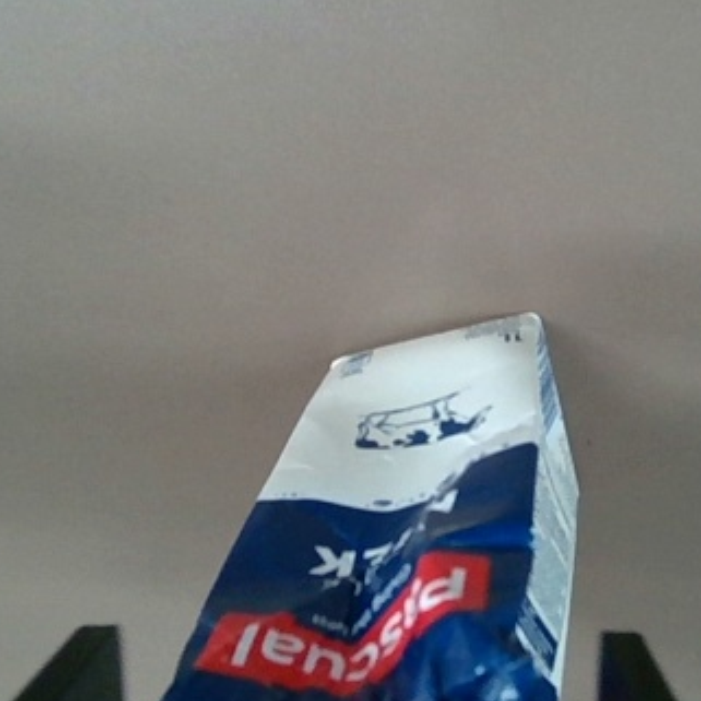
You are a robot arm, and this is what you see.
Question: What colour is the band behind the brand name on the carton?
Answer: Red

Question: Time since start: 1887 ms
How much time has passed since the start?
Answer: 1887 ms

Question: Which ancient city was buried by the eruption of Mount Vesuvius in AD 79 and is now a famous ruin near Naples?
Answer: The city was Pompeii.

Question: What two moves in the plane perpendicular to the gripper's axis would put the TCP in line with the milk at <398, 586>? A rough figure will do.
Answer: Right by 1 centimeter and up by 2 centimeters

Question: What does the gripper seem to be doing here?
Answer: It seems to be approaching a carton, perhaps to pick it up.

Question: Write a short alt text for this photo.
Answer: An upside-down view of a crumpled carton with a cow drawing on it, lying on a plain surface.

